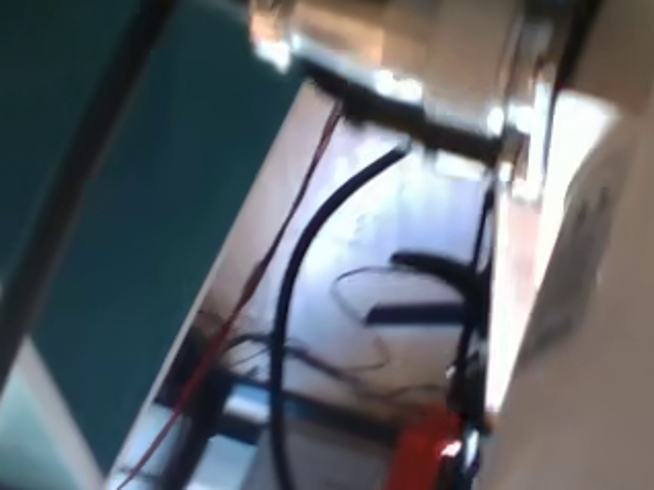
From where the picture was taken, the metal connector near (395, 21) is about 19 centimeters away.
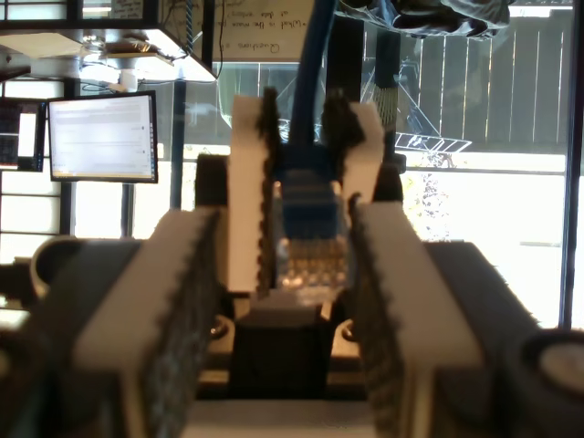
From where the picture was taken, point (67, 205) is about 248 centimeters away.
